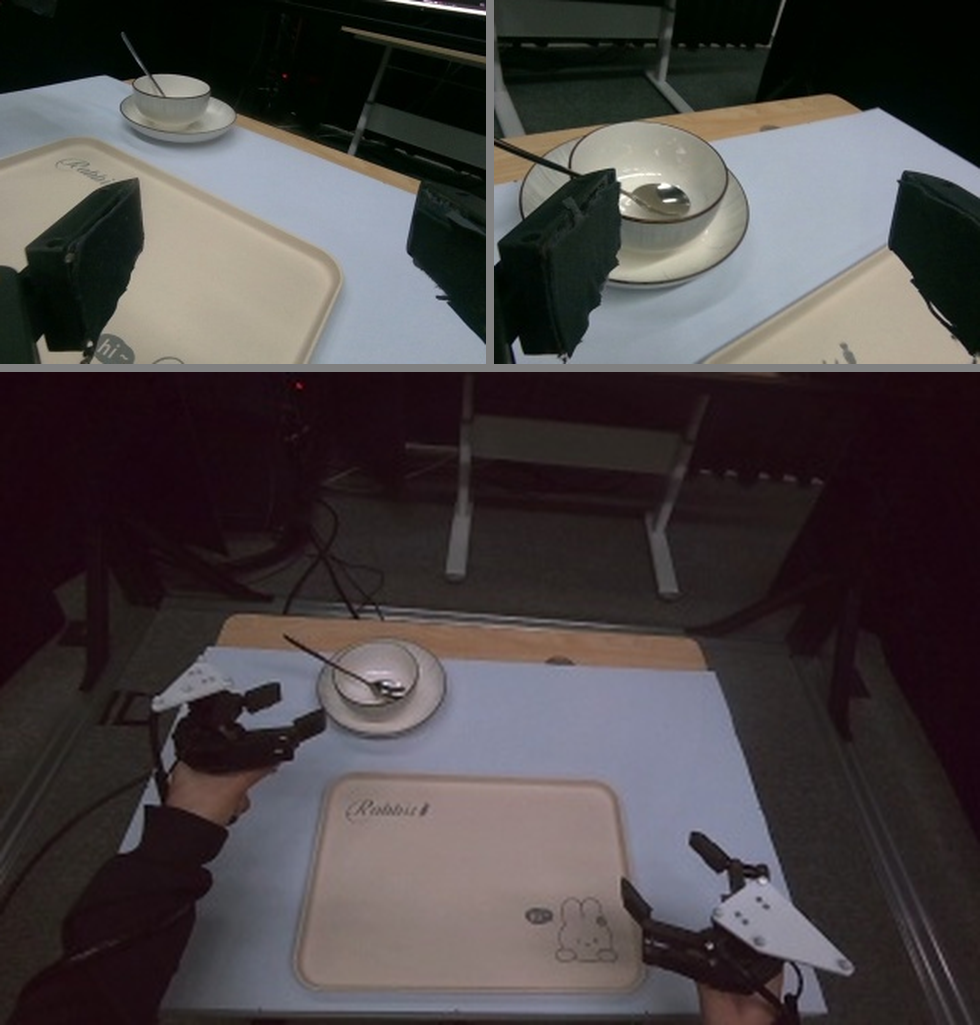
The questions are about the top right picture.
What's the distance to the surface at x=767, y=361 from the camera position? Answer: around 0.242 metres
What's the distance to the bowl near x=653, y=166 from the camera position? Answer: around 0.303 metres
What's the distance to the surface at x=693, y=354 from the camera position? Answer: around 0.235 metres
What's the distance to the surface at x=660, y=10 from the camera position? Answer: around 1.691 metres
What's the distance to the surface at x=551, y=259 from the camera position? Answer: around 0.062 metres
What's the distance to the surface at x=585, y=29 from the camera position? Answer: around 1.555 metres
